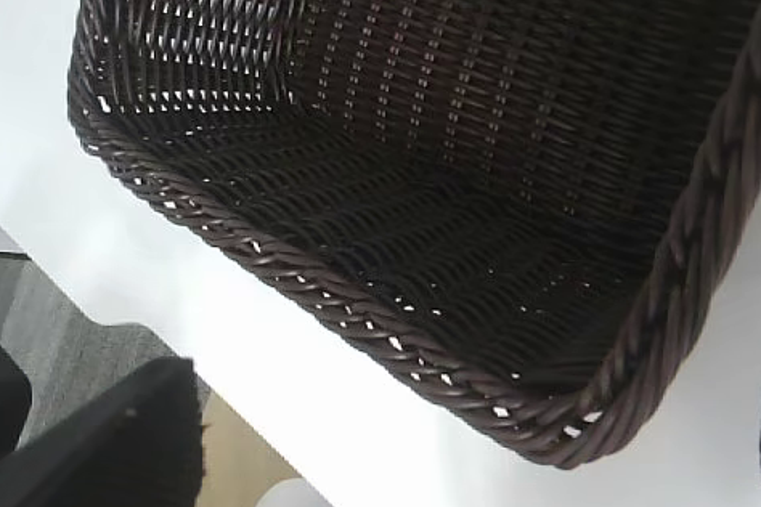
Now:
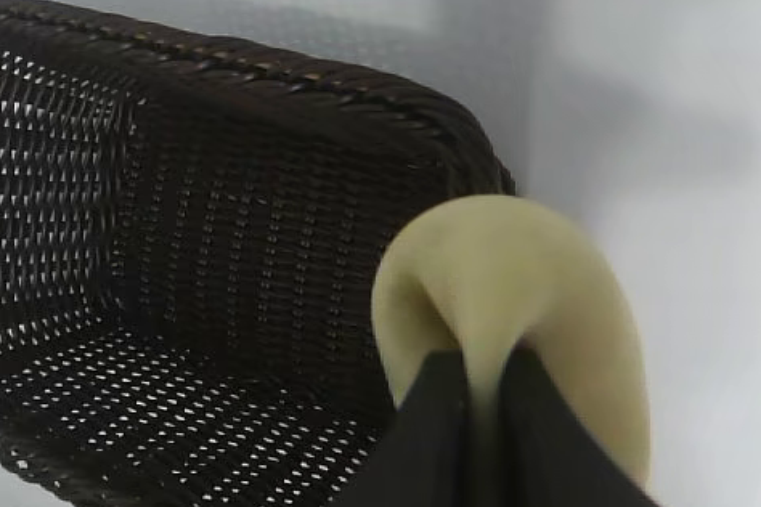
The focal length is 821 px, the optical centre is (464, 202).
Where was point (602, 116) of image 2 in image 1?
out of view
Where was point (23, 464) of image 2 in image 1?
[178, 210]
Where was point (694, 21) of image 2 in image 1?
out of view
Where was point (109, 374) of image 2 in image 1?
[278, 156]
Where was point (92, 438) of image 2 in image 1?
[257, 200]
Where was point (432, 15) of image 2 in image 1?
out of view
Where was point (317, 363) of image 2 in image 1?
[512, 181]
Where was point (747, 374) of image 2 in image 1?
out of view
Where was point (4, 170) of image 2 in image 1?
out of view
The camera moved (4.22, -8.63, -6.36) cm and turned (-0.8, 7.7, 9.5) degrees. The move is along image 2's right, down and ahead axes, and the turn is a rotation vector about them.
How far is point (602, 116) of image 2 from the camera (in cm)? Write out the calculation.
Same point in image 1: out of view, so can't triangulate
Depth ≈ 34.2 cm
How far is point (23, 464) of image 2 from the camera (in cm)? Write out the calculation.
Same point in image 1: (178, 210)
Lens distortion: small
Corrected for the turn = (178, 210) rotated by (0.8, -7.7, -9.5) degrees = (53, 258)
Parallax in y = 258 − 464 = -206 px
Pixels from centre = 258 − 202 = 56 px
Depth = (focal length × move down − pixels from centre × move ahead) ÷ parallax = (821 × (-8.63) − 56 × (-6.36)) ÷ (-206) = (-7085.23 − (-356.16)) ÷ (-206) = -6729.07 ÷ (-206) = 32.7 cm
